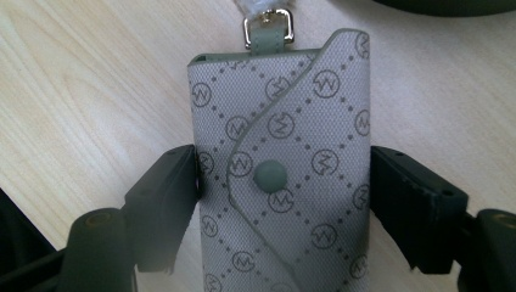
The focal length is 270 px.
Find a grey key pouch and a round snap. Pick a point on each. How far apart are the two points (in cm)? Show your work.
Grey key pouch: at (282, 164), depth ≈ 8.5 cm
Round snap: at (270, 177), depth ≈ 8.5 cm
Offset across the image ≈ 0.5 cm
Depth offset = 8.5 - 8.5 = 0.0 cm
Straight-line distance = √(offset across the image² + depth offset²) = √(0.5² + 0.0²) = 0.5 cm
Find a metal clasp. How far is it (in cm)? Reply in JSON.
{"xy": [265, 24], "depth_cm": 9.7}
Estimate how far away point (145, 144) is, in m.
0.12
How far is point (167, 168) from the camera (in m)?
0.08
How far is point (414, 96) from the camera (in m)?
0.10
